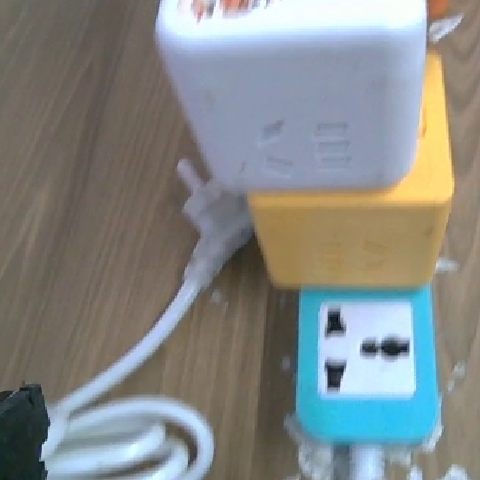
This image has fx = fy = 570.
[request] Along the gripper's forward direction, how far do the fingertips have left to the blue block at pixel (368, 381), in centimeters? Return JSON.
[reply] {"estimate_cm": 8.4}
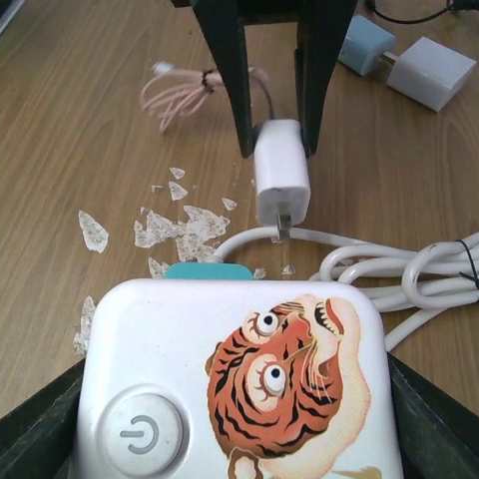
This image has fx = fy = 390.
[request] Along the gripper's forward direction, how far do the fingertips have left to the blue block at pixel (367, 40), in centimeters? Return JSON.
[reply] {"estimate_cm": 30.3}
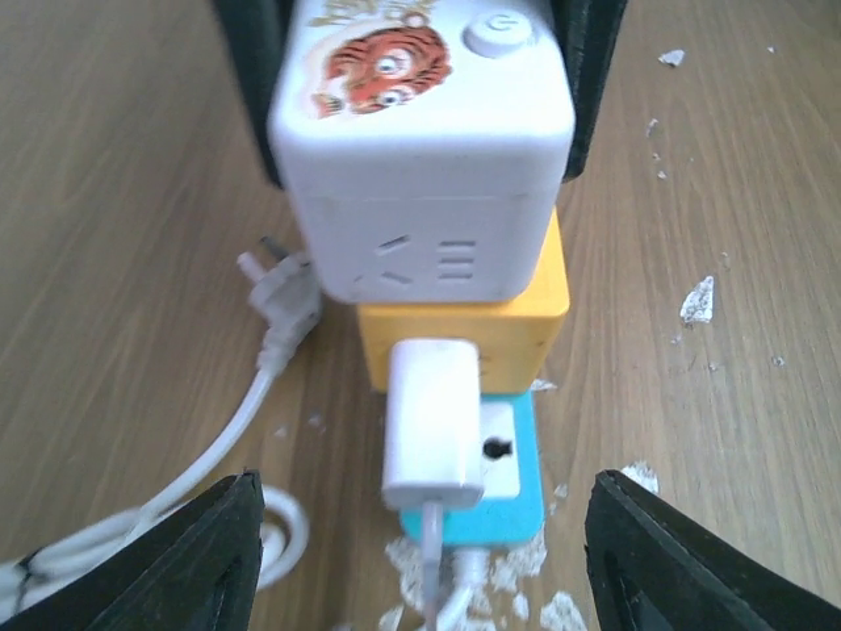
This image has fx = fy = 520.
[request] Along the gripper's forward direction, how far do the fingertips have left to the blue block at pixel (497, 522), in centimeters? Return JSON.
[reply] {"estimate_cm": 5.4}
